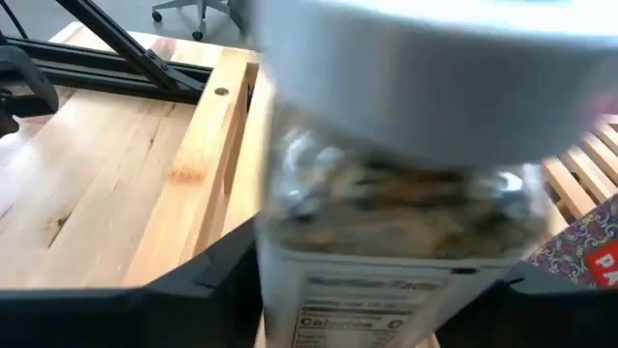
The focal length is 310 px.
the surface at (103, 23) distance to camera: 0.369 meters
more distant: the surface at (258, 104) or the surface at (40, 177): The surface at (40, 177)
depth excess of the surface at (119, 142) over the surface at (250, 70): 0.154 meters
